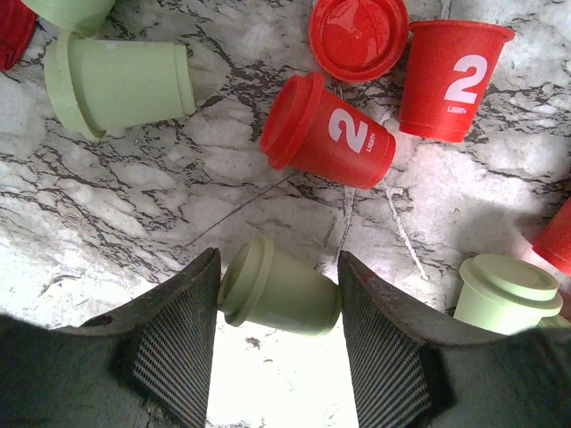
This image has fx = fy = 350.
The spot at pixel (x=192, y=102) appears at a camera distance of 5 inches.
The z-distance from the camera to the mint-green capsule near (x=281, y=292) is 5 inches.
The 3D distance between the mint-green capsule near (x=281, y=292) and the spot at pixel (x=318, y=201) comes to 2 inches.
